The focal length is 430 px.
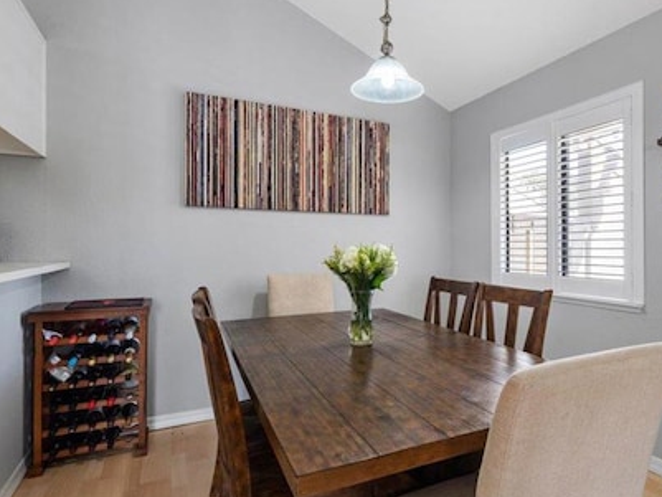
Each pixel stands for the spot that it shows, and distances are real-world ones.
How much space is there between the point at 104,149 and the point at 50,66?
20.4 inches

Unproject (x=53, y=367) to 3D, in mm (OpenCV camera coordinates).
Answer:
(-1404, 624, 2560)

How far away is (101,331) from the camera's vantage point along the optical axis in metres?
2.66

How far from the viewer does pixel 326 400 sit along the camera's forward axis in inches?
47.6

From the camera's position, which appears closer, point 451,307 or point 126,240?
point 451,307

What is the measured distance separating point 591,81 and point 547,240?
3.34ft

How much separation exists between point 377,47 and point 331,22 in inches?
14.9

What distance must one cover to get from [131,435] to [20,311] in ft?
2.90

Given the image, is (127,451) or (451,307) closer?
(451,307)

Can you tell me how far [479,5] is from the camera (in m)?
2.52

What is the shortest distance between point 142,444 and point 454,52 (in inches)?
126

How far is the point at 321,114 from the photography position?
3281mm

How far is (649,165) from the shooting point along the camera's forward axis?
199 cm

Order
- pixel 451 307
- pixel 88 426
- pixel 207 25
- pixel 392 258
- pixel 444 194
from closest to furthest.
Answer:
1. pixel 392 258
2. pixel 451 307
3. pixel 88 426
4. pixel 207 25
5. pixel 444 194

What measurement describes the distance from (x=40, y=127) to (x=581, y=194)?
318 cm

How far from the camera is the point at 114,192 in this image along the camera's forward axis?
2948 millimetres

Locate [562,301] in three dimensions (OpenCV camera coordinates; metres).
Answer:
(1.49, 0.34, 2.53)

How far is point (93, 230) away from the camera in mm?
2922

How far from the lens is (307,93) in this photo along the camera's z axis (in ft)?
10.8

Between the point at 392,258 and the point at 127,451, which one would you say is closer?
the point at 392,258

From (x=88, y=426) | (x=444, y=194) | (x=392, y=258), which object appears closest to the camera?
(x=392, y=258)

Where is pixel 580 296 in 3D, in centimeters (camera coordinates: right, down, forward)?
(154, 29, 240)

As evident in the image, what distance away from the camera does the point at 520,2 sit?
7.69ft
